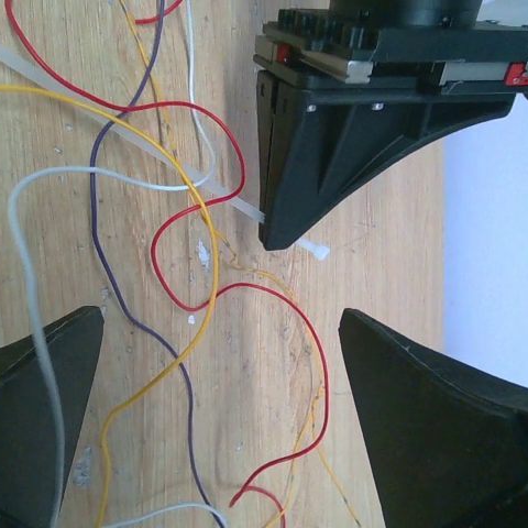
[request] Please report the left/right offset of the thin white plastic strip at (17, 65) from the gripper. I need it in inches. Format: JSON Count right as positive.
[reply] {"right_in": -3.0}
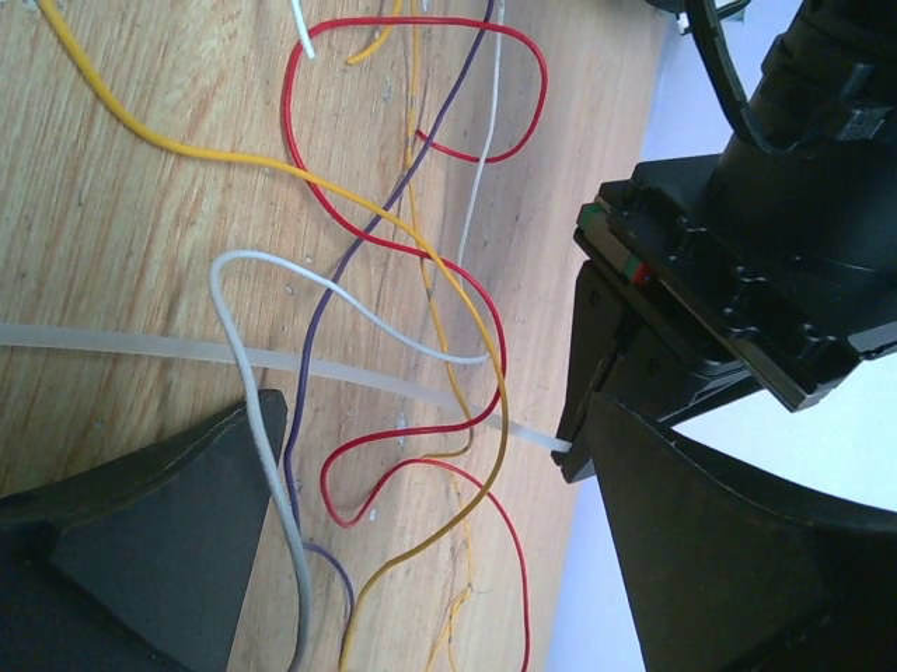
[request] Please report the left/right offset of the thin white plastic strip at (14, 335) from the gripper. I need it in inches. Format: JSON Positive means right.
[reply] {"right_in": -2.8}
